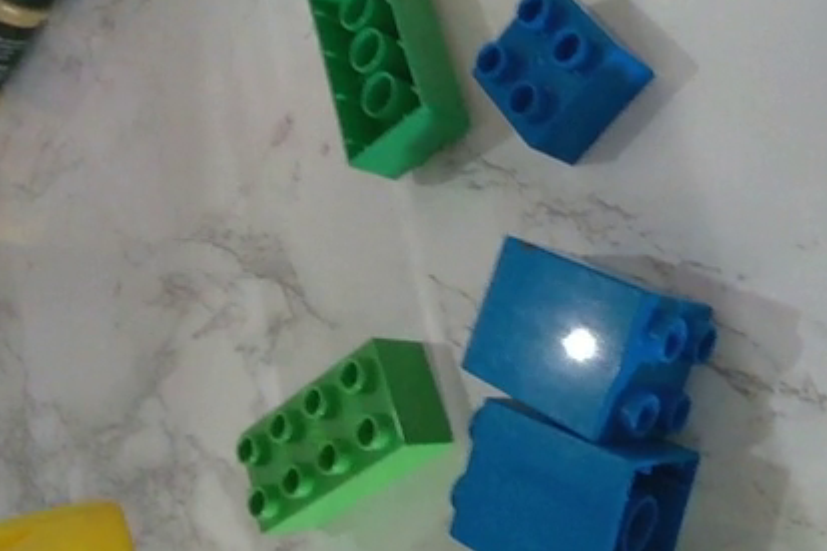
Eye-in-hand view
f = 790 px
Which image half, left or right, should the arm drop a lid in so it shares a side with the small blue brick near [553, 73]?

right

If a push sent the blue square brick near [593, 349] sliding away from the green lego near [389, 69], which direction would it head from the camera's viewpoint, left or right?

right

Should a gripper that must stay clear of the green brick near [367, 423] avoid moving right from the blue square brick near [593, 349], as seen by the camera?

no

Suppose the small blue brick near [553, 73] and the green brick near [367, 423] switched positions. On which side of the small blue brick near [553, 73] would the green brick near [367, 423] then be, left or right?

right

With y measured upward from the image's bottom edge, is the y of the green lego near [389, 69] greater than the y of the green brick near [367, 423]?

yes

